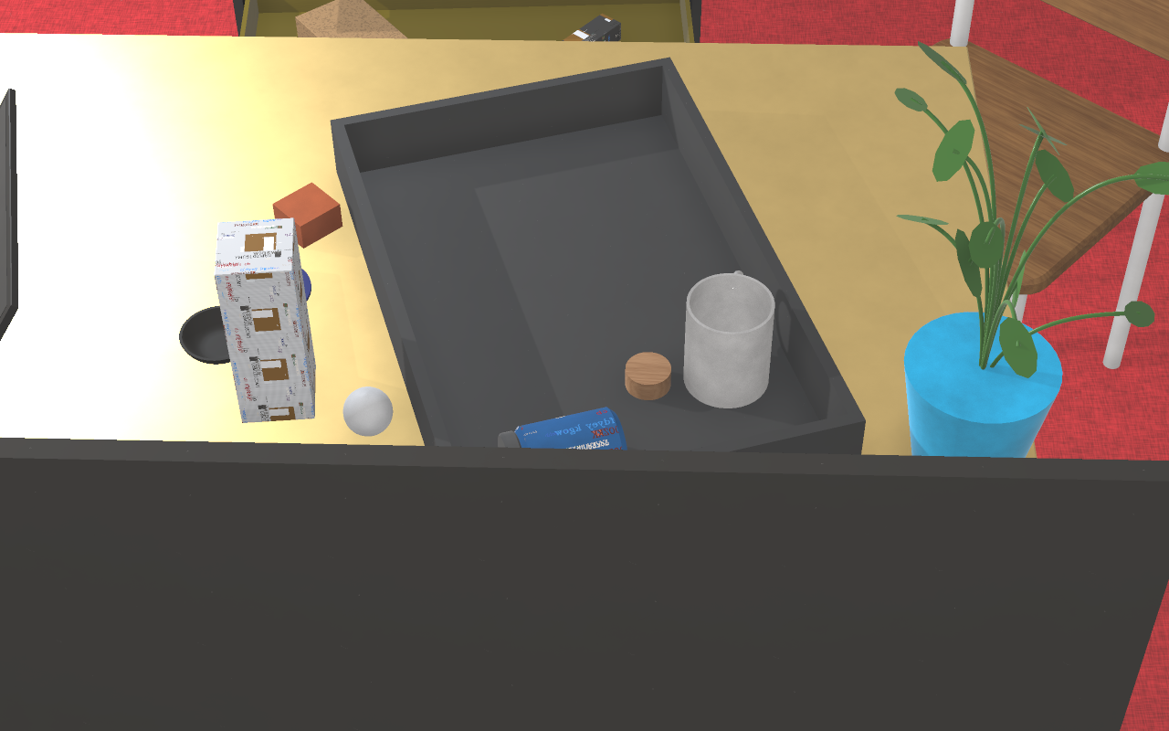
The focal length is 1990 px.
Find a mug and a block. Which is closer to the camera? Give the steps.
Mug: pixel (728, 355), depth ≈ 195.8 cm
Block: pixel (310, 213), depth ≈ 218.1 cm
Compare the depths: 195.8 < 218.1
Closer: mug
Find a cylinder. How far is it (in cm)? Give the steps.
Pixel: (647, 376)
Endpoints: (626, 376), (670, 376)
Size in the image = 670 − 626 = 44 px
Real size ≈ 4.5 cm
Distance from the camera = focal length × real size / size in the image = 1990 × 4.5 / 44 = 203.5 cm
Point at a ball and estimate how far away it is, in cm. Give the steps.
Pixel: (367, 411)
Endpoints: (346, 422), (389, 400)
Size in the image = √((389 − 346)² + (422 − 400)²) = 48 px
Real size ≈ 4.7 cm
Distance from the camera = focal length × real size / size in the image = 1990 × 4.7 / 48 = 194.9 cm
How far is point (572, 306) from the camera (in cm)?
211.7
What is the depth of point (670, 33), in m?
3.512
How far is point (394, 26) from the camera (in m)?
3.533
